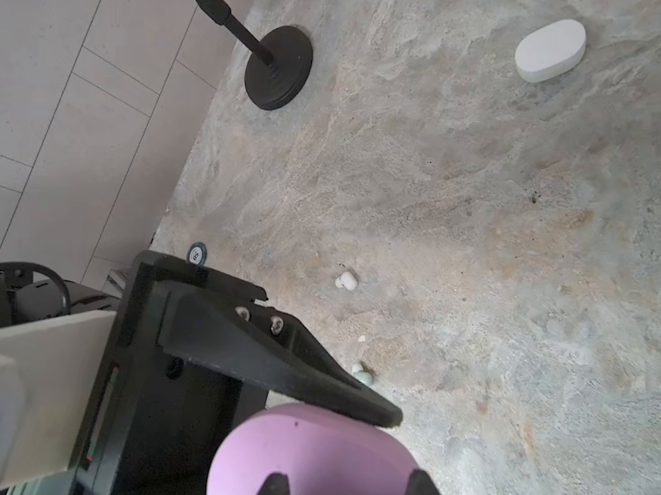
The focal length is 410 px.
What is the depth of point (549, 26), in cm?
38.4
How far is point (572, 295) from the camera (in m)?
0.35
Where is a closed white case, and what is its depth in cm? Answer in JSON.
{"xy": [551, 49], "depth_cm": 37.9}
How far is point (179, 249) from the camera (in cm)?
64.3
